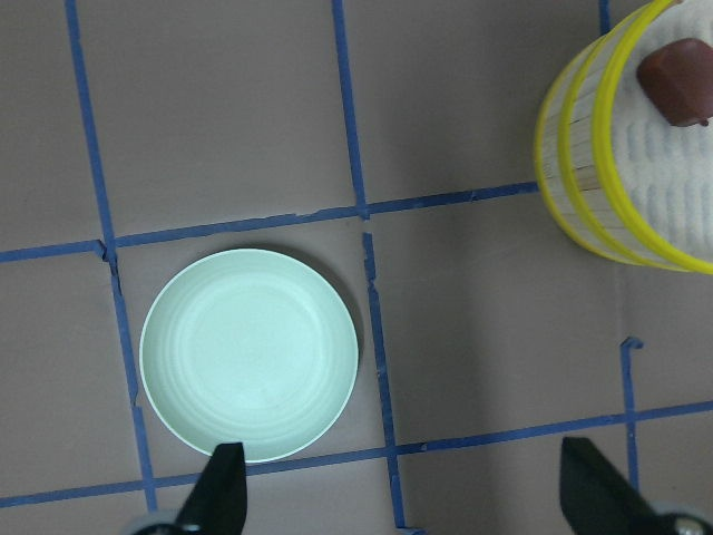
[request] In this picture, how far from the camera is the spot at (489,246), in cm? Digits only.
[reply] 50.2
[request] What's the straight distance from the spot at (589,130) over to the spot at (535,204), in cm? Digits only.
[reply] 12.4
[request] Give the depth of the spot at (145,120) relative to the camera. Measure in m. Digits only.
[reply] 0.481
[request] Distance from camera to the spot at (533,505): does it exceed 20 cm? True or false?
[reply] True
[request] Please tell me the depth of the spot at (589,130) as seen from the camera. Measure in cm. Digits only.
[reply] 38.1
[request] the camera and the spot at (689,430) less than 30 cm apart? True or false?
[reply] False
